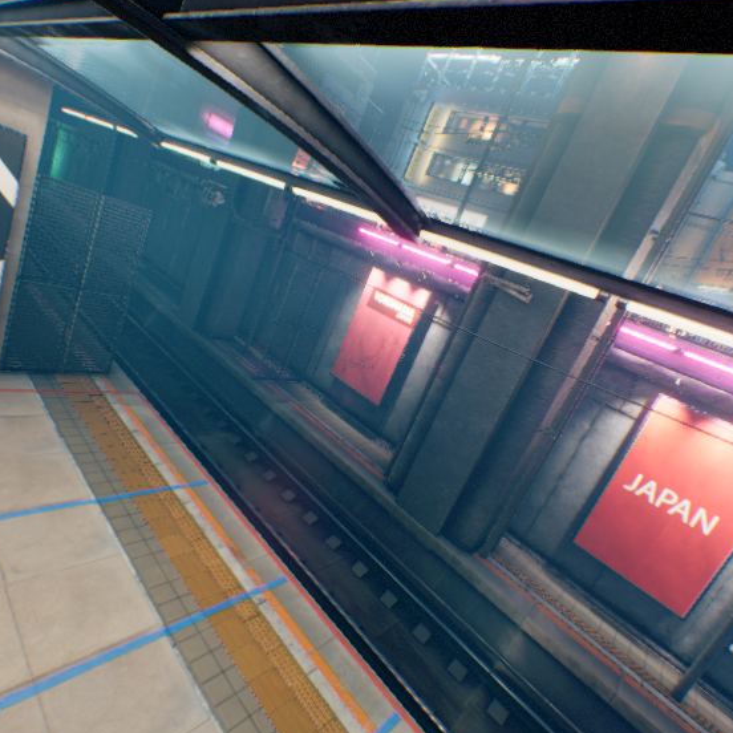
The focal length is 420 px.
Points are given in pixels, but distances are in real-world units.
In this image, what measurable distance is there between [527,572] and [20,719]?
10.8 m

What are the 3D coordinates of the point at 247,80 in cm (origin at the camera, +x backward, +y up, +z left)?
(-294, 198, 83)

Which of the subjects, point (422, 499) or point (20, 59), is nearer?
point (20, 59)

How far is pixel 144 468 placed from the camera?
9200 mm

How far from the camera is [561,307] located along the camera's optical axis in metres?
10.1

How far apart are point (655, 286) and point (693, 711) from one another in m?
9.78

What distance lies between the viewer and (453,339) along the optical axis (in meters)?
11.9

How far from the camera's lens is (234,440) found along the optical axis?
46.2 feet

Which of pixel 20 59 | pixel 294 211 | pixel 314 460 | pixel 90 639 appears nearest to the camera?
pixel 90 639

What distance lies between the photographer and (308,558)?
10471 millimetres

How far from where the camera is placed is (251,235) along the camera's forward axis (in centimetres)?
1824

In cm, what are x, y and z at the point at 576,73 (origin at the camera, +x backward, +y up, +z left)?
(-1021, 696, -500)

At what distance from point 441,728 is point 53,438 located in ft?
30.7

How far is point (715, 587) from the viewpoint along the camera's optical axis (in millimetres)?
9972

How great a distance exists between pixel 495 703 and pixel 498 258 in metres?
9.05

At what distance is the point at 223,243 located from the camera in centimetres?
1835

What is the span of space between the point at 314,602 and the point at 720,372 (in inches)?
421

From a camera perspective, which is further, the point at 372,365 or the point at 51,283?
the point at 372,365

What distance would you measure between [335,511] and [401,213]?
34.1ft

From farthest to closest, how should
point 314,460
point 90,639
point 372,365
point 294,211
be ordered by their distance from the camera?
point 294,211 > point 372,365 > point 314,460 > point 90,639

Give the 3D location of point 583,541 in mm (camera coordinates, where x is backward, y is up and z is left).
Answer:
(-11050, -4527, -5606)

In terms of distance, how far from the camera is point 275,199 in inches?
642
